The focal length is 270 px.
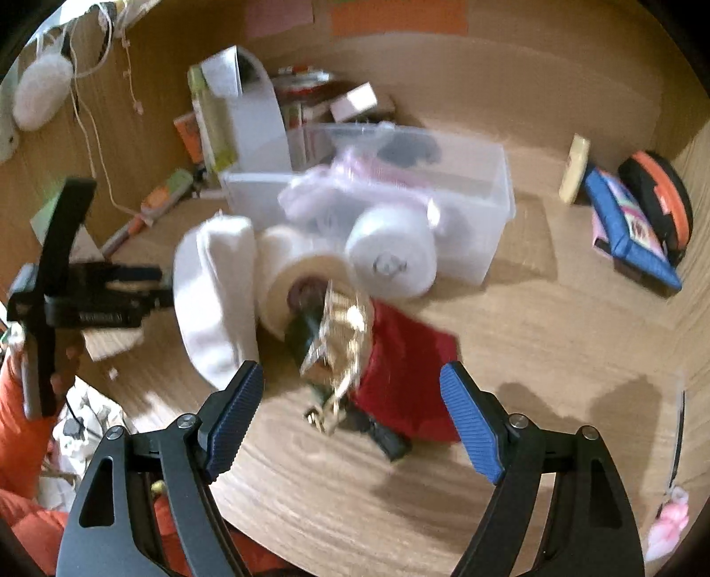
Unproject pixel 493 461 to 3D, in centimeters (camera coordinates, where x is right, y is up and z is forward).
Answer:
(3.9, -4.6, 5.8)

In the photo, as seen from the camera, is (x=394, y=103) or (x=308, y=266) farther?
(x=394, y=103)

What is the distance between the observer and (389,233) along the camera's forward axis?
0.166 metres

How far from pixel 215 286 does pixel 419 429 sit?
119 millimetres

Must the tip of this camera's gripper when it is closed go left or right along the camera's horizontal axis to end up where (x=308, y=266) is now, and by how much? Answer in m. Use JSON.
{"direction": "left", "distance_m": 0.026}

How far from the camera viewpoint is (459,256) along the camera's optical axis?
7.70 inches

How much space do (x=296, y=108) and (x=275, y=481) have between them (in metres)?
0.416

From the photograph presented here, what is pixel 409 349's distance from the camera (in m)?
0.149

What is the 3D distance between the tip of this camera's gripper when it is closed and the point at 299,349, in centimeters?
3.6

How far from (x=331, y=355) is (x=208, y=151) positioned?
419mm

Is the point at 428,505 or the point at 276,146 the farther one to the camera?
the point at 276,146

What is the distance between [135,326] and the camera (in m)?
0.153

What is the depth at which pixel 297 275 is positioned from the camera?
157mm

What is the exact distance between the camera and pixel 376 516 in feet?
0.364

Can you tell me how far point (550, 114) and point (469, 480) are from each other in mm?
440

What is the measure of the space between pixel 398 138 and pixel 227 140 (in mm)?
286

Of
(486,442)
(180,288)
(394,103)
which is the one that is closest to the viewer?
(486,442)

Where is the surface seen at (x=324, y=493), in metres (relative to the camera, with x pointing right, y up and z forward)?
(-0.015, -0.109, 0.122)

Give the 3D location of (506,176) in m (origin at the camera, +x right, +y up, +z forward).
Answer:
(0.128, 0.097, 0.184)

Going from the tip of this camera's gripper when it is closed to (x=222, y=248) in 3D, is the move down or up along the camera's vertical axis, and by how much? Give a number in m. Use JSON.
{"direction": "up", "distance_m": 0.058}

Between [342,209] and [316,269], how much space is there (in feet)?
0.240

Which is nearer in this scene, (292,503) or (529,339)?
(292,503)

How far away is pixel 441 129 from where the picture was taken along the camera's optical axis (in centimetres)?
35.3

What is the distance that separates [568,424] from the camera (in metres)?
0.123

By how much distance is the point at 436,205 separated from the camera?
16.9cm

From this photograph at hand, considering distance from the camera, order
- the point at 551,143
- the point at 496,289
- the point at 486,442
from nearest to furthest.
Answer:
the point at 486,442 < the point at 496,289 < the point at 551,143

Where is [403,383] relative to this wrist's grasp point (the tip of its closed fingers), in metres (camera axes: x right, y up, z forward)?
(0.024, -0.007, 0.000)
